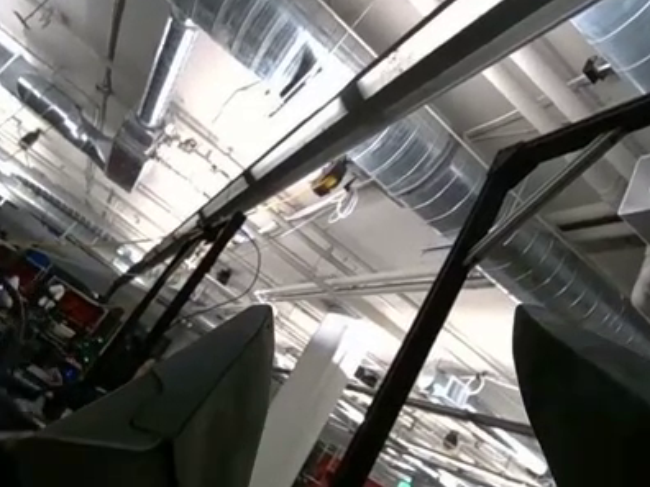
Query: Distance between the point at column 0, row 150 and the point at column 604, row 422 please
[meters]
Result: About 6.381 m.
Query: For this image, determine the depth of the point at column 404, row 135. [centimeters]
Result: About 259.6 cm.
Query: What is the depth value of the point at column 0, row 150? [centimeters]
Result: About 545.6 cm.
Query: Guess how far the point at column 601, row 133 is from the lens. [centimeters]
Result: About 74.0 cm.
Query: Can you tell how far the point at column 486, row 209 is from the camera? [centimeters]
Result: About 85.2 cm.
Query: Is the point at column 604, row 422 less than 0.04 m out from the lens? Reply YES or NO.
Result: NO.
